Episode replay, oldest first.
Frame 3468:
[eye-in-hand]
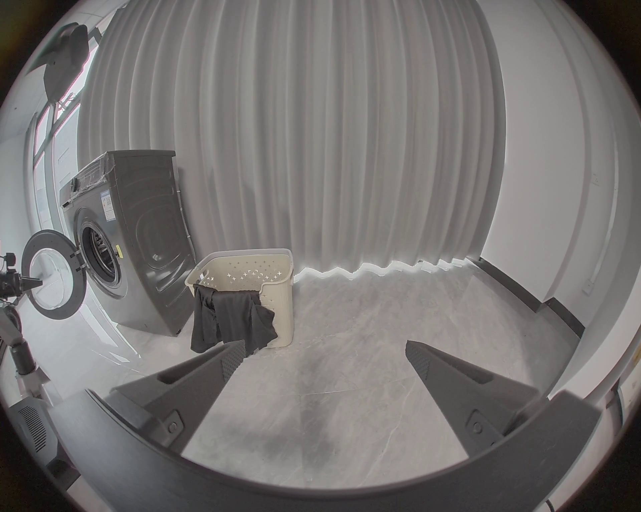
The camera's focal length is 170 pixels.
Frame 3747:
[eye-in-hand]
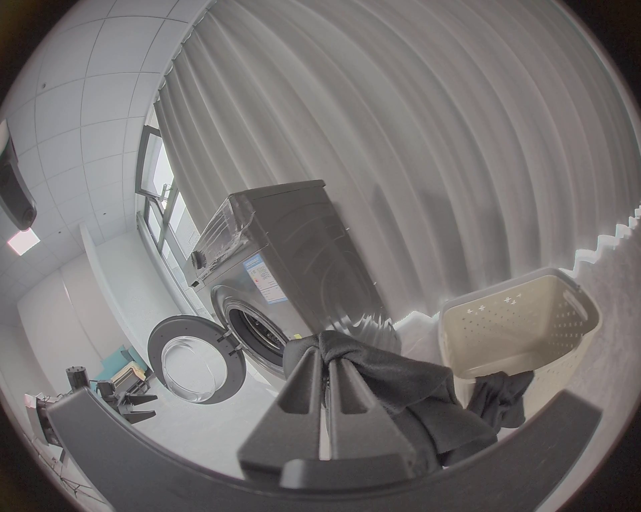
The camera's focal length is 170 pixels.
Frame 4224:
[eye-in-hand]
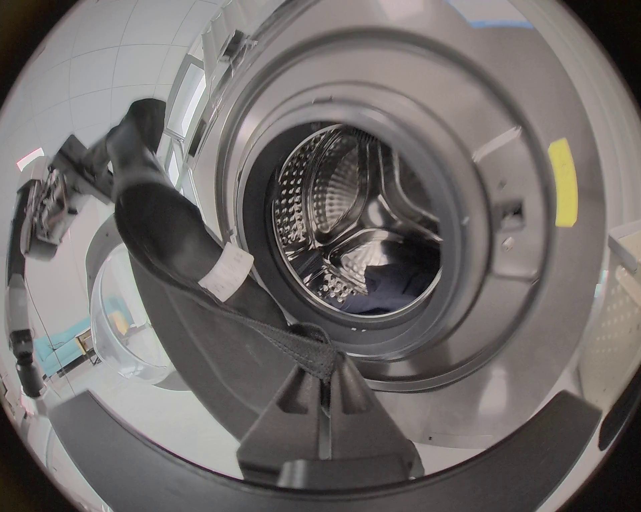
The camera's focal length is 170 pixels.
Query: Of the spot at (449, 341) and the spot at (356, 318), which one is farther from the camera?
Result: The spot at (356, 318).
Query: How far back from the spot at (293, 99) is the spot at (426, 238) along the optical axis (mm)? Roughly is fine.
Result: 234 mm.
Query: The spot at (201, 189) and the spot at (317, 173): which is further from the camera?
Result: The spot at (317, 173).
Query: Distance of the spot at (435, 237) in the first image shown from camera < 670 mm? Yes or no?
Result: No.
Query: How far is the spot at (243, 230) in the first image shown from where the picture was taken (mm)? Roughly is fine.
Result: 1063 mm.
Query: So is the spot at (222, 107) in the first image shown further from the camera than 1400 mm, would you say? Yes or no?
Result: No.
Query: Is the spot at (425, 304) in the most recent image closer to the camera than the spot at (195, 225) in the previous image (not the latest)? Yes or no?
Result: Yes.
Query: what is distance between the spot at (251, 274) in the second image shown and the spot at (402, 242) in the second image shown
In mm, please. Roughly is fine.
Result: 628 mm.
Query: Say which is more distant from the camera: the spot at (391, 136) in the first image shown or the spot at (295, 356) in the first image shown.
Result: The spot at (391, 136) in the first image shown.
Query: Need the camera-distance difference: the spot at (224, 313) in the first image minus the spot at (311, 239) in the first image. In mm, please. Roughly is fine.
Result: -571 mm.
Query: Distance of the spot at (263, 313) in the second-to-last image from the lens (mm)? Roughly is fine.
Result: 441 mm.
